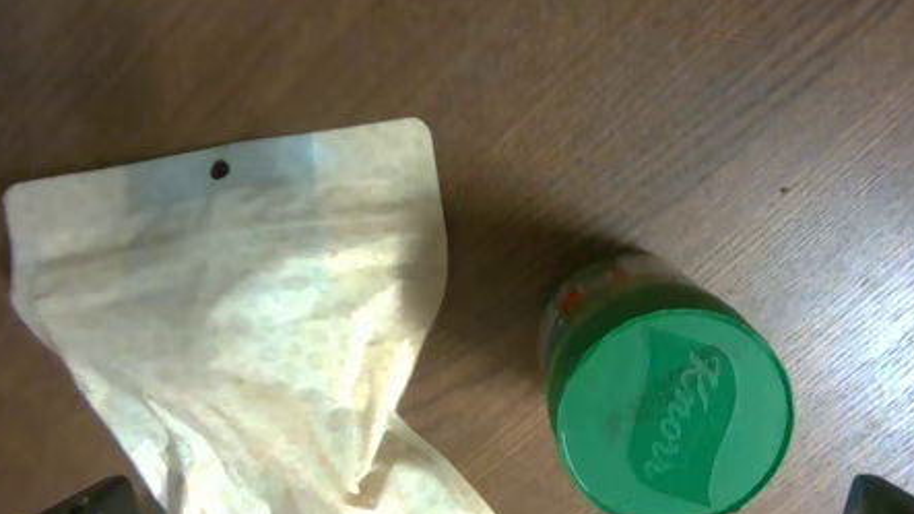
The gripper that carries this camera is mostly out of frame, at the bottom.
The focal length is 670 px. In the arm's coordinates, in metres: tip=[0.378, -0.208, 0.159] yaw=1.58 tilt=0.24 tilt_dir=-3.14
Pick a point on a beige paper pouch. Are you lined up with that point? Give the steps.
Beige paper pouch: pixel (230, 267)
Where the gripper would land: (498, 276)
Error right in the image ≈ -0.092 m
Error up in the image ≈ 0.008 m
Image right, in the arm's axes = (cos(yaw), sin(yaw)) = (cos(1.58), sin(1.58)) = (-0.009, 1.000)
Image up, in the arm's axes = (-sin(yaw), cos(yaw)) = (-1.000, -0.009)
Move = error right × image right + error up × image up = -0.092 × (-0.009, 1.000) + 0.008 × (-1.000, -0.009) = (-0.007, -0.092) m
Goal = tip + move = (0.378, -0.208) + (-0.007, -0.092) = (0.371, -0.300) m
Length of the move = √((-0.007)² + (-0.092)²) = 0.092 m
Lined up (within 0.02 m)? 0.092 ≥ 0.02, so no
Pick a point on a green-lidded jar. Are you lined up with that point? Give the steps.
Green-lidded jar: pixel (671, 393)
Where the gripper would land: (498, 276)
Error right in the image ≈ 0.048 m
Error up in the image ≈ -0.015 m
Image right, in the arm's axes = (cos(yaw), sin(yaw)) = (cos(1.58), sin(1.58)) = (-0.009, 1.000)
Image up, in the arm's axes = (-sin(yaw), cos(yaw)) = (-1.000, -0.009)
Move = error right × image right + error up × image up = 0.048 × (-0.009, 1.000) + (-0.015) × (-1.000, -0.009) = (0.015, 0.048) m
Goal = tip + move = (0.378, -0.208) + (0.015, 0.048) = (0.393, -0.160) m
Length of the move = √(0.015² + 0.048²) = 0.050 m
Lined up (within 0.02 m)? 0.050 ≥ 0.02, so no
